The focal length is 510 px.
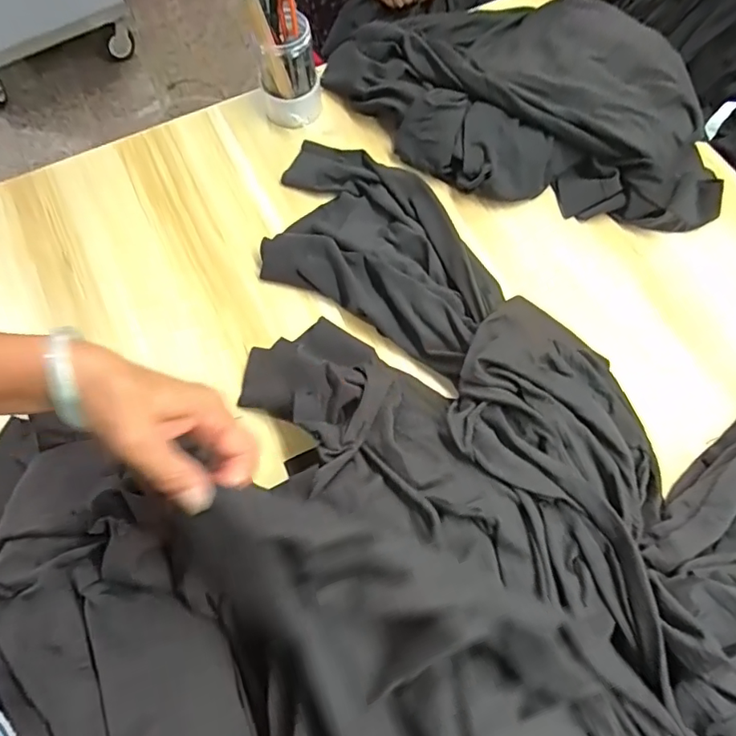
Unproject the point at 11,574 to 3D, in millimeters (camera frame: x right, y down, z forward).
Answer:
(-298, 173, 429)

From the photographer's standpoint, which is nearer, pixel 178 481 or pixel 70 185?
pixel 178 481

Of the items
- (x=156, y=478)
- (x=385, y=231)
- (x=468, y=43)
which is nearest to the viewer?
(x=156, y=478)

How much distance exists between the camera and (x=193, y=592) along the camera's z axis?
405 mm

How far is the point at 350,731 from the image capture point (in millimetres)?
344

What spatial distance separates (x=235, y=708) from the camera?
0.38 m

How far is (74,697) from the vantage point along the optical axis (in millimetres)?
363

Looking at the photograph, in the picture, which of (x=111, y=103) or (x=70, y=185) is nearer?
(x=70, y=185)

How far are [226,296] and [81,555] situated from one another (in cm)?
36.5

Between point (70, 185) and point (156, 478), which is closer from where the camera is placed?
point (156, 478)

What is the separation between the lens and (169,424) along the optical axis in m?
0.32

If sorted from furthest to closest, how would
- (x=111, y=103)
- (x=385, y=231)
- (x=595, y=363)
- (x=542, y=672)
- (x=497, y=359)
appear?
(x=111, y=103) > (x=385, y=231) > (x=595, y=363) > (x=497, y=359) > (x=542, y=672)

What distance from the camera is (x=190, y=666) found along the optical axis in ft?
1.26

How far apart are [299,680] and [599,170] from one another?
2.141 ft

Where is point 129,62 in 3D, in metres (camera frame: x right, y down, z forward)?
(-0.798, -1.024, 1.745)

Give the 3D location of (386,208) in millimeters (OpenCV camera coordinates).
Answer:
(24, -207, 669)

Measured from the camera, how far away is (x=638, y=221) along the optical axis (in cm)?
65.3

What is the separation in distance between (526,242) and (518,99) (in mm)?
181

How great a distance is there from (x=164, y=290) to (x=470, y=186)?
1.413 ft

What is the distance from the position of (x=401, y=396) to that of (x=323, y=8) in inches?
33.17

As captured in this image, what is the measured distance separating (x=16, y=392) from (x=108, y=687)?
8.60 inches

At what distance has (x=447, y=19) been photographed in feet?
2.58

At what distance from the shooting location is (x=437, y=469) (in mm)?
474
